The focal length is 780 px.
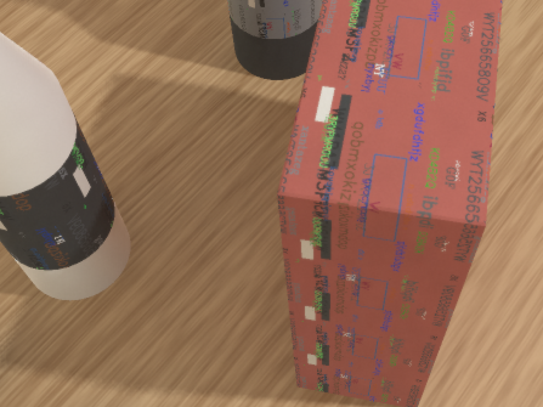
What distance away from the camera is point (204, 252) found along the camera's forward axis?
0.445 meters

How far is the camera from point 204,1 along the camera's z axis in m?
0.541

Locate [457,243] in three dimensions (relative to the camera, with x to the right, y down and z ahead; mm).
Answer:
(56, 12, 235)

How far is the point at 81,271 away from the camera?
0.410m

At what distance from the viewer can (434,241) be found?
23.7cm

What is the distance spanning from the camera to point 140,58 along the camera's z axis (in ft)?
1.700

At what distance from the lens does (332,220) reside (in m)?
0.239

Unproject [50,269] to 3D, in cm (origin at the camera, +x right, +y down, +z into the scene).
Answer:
(-11.2, 3.3, 39.9)

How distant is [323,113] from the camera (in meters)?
0.244

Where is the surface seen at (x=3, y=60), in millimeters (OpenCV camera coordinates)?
(-103, -55, 298)

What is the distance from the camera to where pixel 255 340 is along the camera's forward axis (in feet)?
1.369

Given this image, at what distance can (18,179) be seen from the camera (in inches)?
12.89
